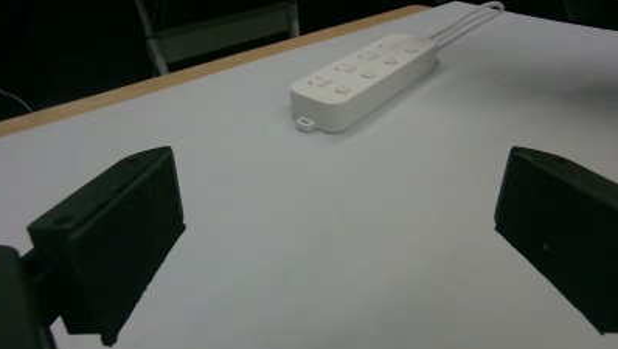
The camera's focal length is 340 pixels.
How far does point (95, 6) lie from the point of view of this shot?
Answer: 147.0 cm
How far off is point (325, 315) from whoever took this picture?
Answer: 18.3 cm
how far away is point (303, 231) from the camera in this shot
Answer: 23.1 cm
